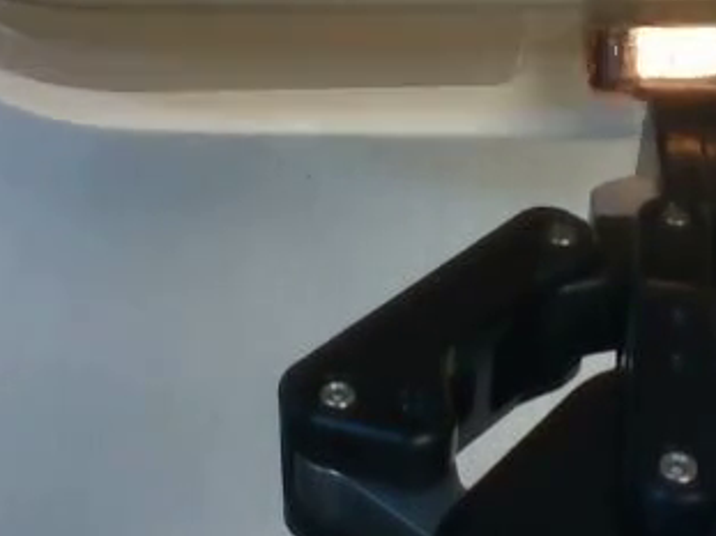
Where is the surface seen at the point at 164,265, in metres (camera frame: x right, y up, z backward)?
(-0.061, 0.000, -0.455)

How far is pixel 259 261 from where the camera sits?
1.483ft

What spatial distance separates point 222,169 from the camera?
1.463 ft

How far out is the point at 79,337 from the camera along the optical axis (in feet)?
1.518

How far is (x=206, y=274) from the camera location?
454mm

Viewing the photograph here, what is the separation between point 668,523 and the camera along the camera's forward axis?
5.43 inches

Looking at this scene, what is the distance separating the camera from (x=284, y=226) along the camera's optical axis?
0.448m

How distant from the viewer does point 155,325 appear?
46.0 cm

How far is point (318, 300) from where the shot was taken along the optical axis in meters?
0.453

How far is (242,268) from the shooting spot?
45.3 cm

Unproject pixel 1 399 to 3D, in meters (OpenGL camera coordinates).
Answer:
(-0.116, -0.043, -0.470)
